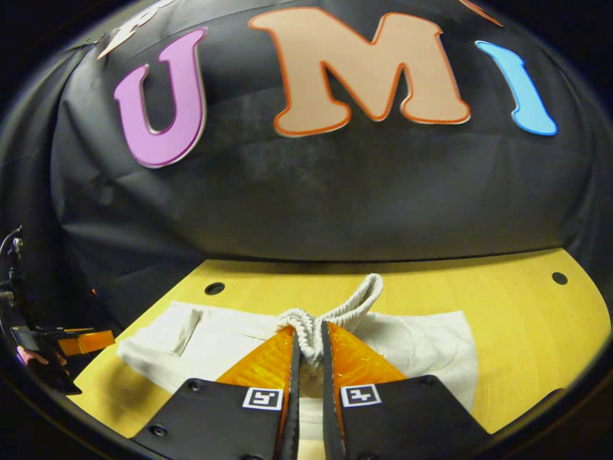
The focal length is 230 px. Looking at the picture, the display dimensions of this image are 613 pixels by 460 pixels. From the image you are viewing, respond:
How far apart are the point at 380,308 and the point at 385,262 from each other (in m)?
0.164

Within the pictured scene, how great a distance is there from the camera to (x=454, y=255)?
1.428ft

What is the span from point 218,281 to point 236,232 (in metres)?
0.139

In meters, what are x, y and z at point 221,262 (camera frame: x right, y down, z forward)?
(-0.232, 0.101, 0.579)

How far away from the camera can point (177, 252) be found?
22.90 inches

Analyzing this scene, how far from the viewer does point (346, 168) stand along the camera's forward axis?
0.402 m

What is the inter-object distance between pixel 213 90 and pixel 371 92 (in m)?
0.301

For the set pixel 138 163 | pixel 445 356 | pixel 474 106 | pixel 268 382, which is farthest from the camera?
pixel 138 163

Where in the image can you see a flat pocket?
(178,332)

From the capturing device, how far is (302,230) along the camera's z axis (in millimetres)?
470

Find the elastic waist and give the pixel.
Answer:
(314,328)

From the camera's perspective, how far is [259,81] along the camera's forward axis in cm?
32.8

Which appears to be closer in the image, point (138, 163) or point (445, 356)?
point (445, 356)

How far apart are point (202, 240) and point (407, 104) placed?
0.578m

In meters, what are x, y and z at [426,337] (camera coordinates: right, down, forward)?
(0.157, 0.160, 0.232)

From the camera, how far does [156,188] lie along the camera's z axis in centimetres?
45.3

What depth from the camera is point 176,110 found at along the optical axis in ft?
1.135

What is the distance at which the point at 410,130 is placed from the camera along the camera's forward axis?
348 millimetres

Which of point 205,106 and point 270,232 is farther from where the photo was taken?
point 270,232
